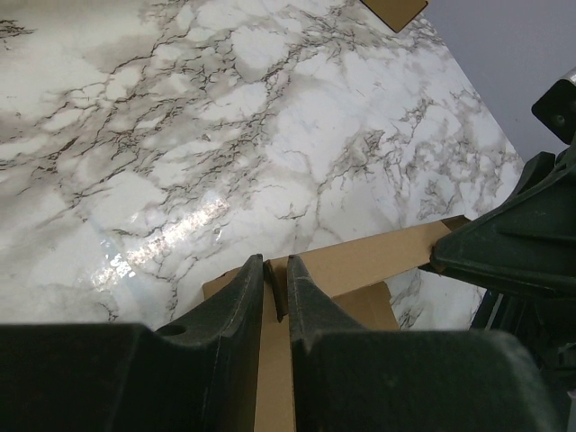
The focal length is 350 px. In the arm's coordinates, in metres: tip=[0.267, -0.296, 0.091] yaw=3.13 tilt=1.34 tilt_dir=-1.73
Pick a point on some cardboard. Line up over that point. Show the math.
Cardboard: pixel (392, 17)
Spot straight below the gripper: (275, 264)
Offset right in the picture ≈ 0.209 m
Offset up in the picture ≈ 0.388 m
Picture right, in the arm's axes = (cos(yaw), sin(yaw)) = (cos(3.13), sin(3.13)) = (-1.000, 0.012)
Picture up, in the arm's axes = (-sin(yaw), cos(yaw)) = (-0.012, -1.000)
Move = offset right × picture right + offset up × picture up = 0.209 × (-1.000, 0.012) + 0.388 × (-0.012, -1.000) = (-0.214, -0.385) m
Target = tip + move = (0.267, -0.296) + (-0.214, -0.385) = (0.053, -0.681) m
Distance to move = √((-0.214)² + (-0.385)²) = 0.440 m
Lined up before moving (within 0.02 m)? 0.440 ≥ 0.02, so no
